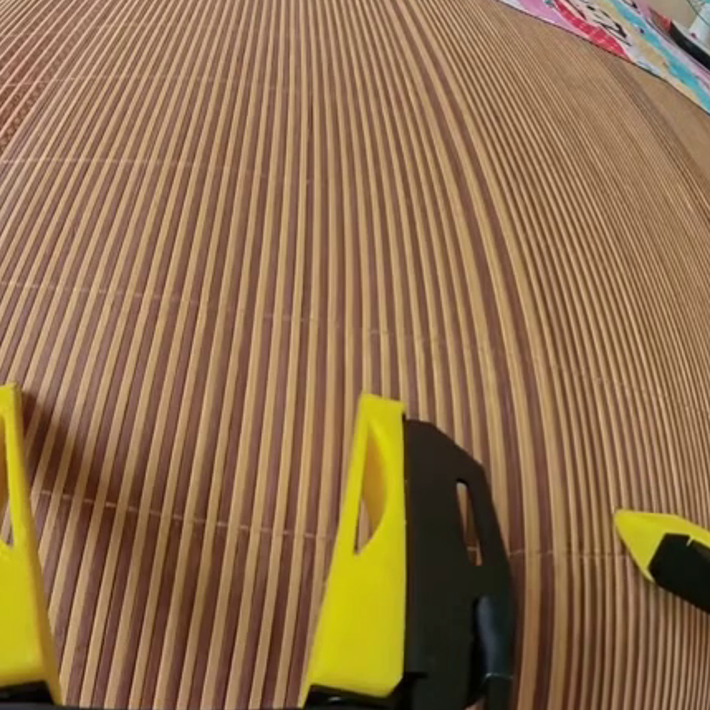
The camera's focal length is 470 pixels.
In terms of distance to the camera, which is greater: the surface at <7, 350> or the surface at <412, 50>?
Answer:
the surface at <412, 50>
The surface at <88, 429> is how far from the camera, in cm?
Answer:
13.4cm
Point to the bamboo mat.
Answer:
<249, 215>
